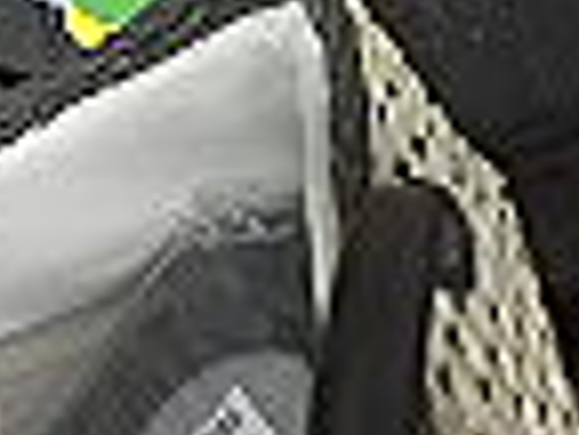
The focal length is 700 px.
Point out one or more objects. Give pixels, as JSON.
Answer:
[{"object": "basket", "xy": [470, 302]}]

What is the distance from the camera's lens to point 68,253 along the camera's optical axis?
1.018 feet

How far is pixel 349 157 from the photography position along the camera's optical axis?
0.571 feet

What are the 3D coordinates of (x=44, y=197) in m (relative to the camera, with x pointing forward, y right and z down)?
(0.265, -0.095, -0.008)

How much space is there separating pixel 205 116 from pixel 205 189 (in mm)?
46

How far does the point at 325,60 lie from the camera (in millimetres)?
185

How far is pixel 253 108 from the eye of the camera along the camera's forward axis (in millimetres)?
232

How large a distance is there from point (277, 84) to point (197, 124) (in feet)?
0.11

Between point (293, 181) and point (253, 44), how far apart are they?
0.259 feet

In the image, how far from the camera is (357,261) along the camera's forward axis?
134 mm

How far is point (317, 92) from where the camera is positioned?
0.18 meters

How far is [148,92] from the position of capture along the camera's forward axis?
0.22m

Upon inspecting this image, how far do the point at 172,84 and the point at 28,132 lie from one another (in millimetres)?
56

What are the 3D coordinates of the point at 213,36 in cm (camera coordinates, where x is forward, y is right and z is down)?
(20.2, -2.2, -5.3)

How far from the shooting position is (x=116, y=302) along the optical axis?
1.150 ft
